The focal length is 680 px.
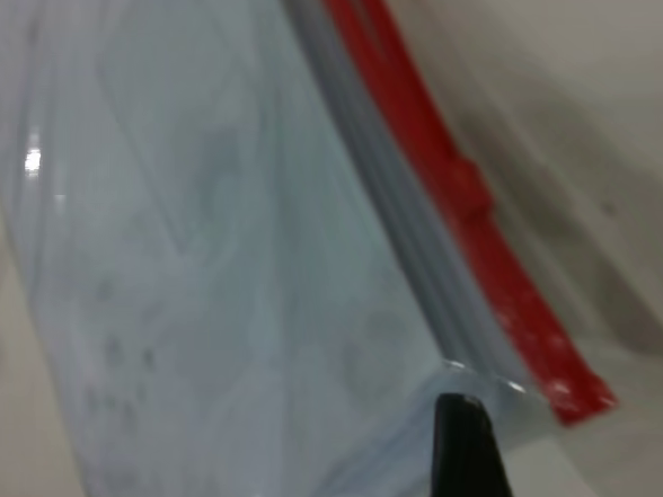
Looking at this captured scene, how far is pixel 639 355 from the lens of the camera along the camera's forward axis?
130 millimetres

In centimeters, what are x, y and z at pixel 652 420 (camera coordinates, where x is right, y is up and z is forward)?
(6.0, -3.2, 12.9)

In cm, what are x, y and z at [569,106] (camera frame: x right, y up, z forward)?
(4.6, 2.8, 13.5)

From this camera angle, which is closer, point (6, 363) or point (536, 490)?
point (536, 490)

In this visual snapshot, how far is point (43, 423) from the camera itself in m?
0.317

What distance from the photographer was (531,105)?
0.140 metres

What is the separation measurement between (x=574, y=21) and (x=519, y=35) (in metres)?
0.011

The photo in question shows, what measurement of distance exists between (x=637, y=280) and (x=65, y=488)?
0.879ft

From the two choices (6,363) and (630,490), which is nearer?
(630,490)

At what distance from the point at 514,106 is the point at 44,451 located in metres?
0.273

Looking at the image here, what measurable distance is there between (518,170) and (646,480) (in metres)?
0.065

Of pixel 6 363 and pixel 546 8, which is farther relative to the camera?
pixel 6 363

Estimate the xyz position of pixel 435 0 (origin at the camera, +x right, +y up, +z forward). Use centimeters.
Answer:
(2.3, 5.5, 15.4)

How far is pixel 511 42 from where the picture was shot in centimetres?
14.2

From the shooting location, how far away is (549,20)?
13.6cm

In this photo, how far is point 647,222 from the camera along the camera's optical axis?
0.127 metres

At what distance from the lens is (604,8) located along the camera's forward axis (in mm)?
129

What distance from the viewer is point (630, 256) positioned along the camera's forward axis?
0.130 metres

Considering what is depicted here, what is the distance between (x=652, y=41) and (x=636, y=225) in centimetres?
3.3

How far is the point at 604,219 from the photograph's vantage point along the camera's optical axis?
0.434ft
